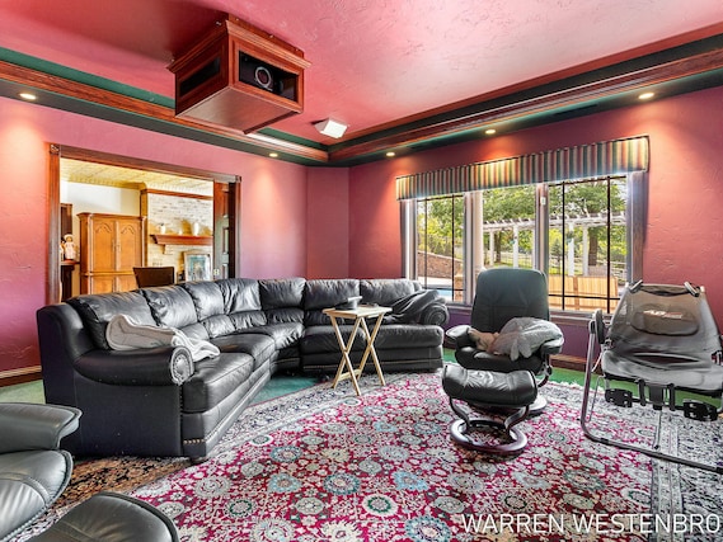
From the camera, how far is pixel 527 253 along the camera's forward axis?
177 inches

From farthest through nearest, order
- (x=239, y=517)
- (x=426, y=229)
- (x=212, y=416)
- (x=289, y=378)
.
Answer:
(x=426, y=229) → (x=289, y=378) → (x=212, y=416) → (x=239, y=517)

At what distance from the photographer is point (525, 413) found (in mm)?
2440

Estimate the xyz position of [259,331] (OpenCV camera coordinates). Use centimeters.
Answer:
(-99, 59, 368)

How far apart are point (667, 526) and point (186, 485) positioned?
7.39ft

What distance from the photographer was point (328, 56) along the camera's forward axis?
10.1ft

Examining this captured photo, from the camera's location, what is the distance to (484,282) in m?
3.58

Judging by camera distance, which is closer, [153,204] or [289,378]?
[289,378]

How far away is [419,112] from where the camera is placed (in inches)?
174

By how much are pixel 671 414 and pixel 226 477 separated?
311 centimetres

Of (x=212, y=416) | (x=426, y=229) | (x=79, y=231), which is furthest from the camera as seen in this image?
(x=79, y=231)

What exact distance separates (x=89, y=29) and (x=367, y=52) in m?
1.99

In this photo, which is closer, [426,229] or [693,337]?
[693,337]

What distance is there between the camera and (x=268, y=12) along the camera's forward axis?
2.49 m

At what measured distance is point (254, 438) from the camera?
2.47 m

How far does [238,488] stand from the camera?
192 centimetres

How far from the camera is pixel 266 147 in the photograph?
4.99m

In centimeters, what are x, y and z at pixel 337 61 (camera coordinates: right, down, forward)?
(-20, -174, 315)

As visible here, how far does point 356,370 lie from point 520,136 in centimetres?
318

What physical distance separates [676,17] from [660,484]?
2.94 metres

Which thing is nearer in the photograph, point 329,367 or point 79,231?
point 329,367

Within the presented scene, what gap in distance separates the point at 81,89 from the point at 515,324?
4.25 meters

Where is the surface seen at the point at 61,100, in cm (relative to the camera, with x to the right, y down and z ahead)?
(-274, -156, 343)
